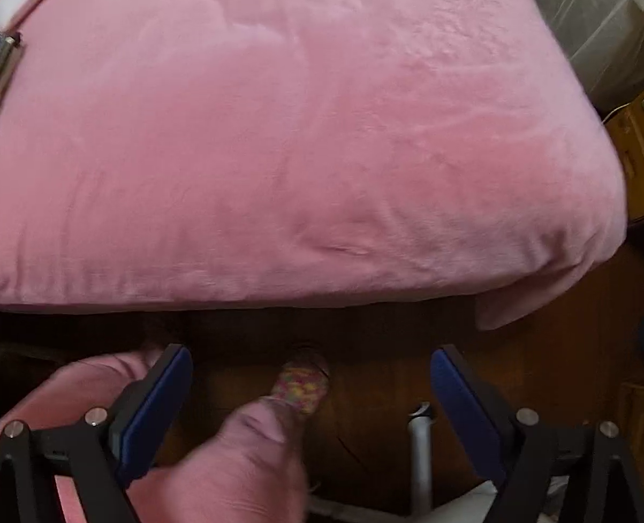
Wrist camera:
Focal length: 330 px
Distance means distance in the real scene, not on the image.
1. How far are the point at (351, 209) and the point at (335, 88) from each other? No need to be exact.
5 inches
2. Give the depth of the point at (445, 233) relative to the camera. No need to be exact.
10 inches
3. What is the true 3D distance from the point at (331, 197) to the point at (445, 233)? No need to be exact.
4 inches
4. How far into the scene is the point at (392, 226), counting from the camera? No need to be exact.
10 inches
5. The point at (326, 51) is how far from the point at (392, 226)? No need to be exact.
7 inches
